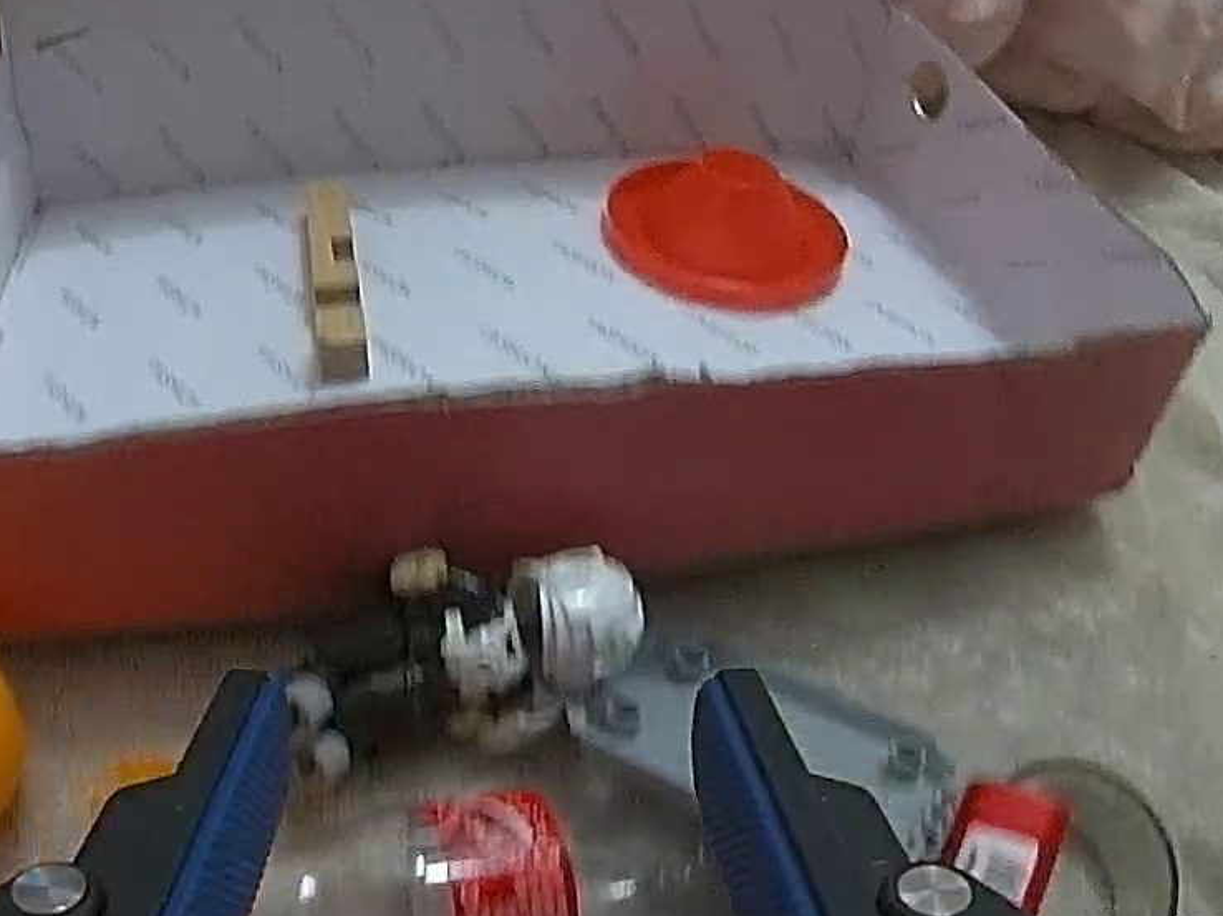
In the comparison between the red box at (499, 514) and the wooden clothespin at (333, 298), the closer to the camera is the red box.
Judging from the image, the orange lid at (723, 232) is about 7 cm long.
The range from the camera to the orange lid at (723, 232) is 26 cm.
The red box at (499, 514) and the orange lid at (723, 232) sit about 13 cm from each other.
